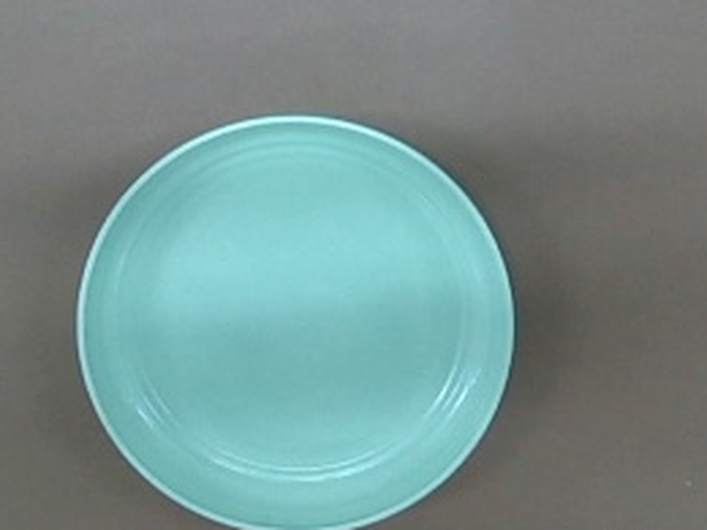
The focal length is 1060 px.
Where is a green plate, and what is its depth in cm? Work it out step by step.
Position in the image: (297, 303)
Edge pixels: (80, 326), (512, 326)
Size in the image = 512 - 80 = 432 px
Real size: about 19.7 cm
Distance = focal length * real size / size in the image = 1060 * 19.7 / 432 = 48.3 cm
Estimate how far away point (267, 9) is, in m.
0.48
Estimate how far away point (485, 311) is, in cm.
49.0
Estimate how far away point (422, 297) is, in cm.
50.0
